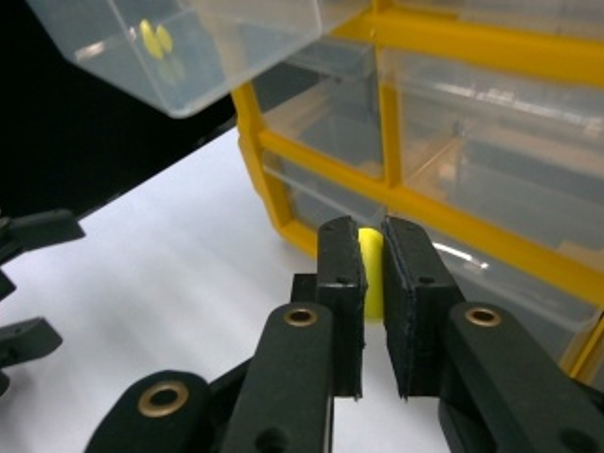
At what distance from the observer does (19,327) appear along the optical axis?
0.730ft

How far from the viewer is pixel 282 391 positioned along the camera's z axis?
0.179ft

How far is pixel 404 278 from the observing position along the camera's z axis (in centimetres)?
8.1

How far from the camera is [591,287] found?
16.5 centimetres

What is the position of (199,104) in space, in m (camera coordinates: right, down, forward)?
(-0.035, -0.042, 0.145)

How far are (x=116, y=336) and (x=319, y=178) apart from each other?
0.730 ft

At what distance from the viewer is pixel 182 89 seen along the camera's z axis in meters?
0.140

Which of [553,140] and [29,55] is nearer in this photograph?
[553,140]

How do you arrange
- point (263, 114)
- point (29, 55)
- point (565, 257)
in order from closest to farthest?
point (565, 257) < point (263, 114) < point (29, 55)

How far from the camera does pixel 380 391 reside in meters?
0.272

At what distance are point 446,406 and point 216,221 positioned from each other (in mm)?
381

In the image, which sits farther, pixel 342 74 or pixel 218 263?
pixel 218 263

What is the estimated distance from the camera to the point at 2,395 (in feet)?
1.103

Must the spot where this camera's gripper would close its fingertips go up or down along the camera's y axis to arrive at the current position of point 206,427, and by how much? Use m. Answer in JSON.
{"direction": "down", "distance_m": 0.021}

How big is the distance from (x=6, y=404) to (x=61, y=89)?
114.2 centimetres

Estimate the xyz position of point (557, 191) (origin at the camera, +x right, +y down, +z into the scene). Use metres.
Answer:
(0.104, -0.014, 0.159)

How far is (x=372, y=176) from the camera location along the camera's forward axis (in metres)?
0.242

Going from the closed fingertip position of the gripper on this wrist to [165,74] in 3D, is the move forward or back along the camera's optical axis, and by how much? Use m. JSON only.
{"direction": "forward", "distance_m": 0.024}

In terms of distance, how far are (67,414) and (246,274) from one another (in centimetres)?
16.6

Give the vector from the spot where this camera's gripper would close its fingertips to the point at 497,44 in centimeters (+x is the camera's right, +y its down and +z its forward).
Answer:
(5.0, -7.0, 2.6)

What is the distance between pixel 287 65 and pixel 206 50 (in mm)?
111

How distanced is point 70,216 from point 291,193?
160mm

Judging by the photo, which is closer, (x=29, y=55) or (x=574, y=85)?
(x=574, y=85)

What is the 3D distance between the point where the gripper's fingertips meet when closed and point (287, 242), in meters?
0.282

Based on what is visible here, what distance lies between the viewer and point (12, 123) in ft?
3.900

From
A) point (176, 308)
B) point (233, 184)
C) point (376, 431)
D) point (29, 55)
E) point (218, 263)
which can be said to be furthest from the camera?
point (29, 55)

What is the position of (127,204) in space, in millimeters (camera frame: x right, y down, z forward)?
(-199, -25, 487)
